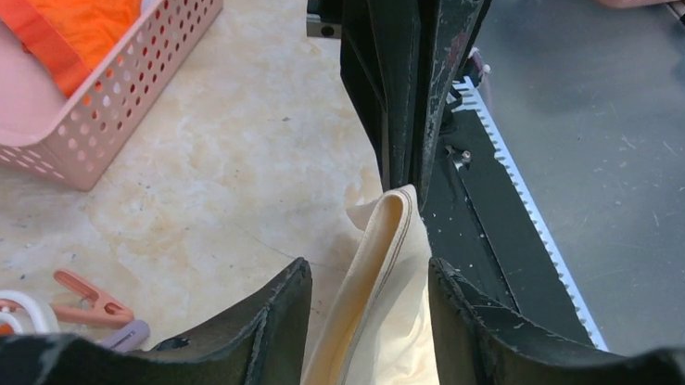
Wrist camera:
In a 180-degree rotated copy of this photo, is the gripper to the left of the pink clip at <107, 314>?
Answer: Yes
If the gripper shifted slightly left, as seen from its camera, would its distance to the pink clip at <107, 314> become smaller or larger?
Answer: Smaller
Splitting the image down the middle, would the right piece hold more or less of the pink basket at <49, 135> than the left piece?
Answer: Less
